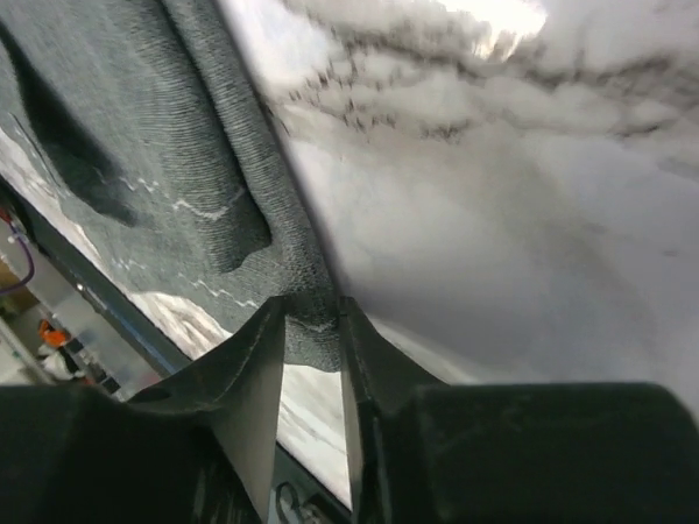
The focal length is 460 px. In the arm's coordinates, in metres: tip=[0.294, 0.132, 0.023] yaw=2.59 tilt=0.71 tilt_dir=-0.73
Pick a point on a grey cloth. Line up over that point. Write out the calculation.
Grey cloth: at (110, 70)
Spot straight below the gripper: (311, 306)
Offset right in the picture ≈ -0.086 m
Offset up in the picture ≈ 0.058 m
Picture right, in the arm's axes = (cos(yaw), sin(yaw)) = (cos(2.59), sin(2.59)) = (-0.852, 0.524)
Picture up, in the arm's axes = (-sin(yaw), cos(yaw)) = (-0.524, -0.852)
Move = offset right * picture right + offset up * picture up = -0.086 * (-0.852, 0.524) + 0.058 * (-0.524, -0.852) = (0.043, -0.094) m
New position = tip + move = (0.294, 0.132) + (0.043, -0.094) = (0.337, 0.038) m
Length of the move = sqrt(0.043^2 + (-0.094)^2) = 0.103 m
Lined up before moving (within 0.02 m)? 0.103 >= 0.02, so no
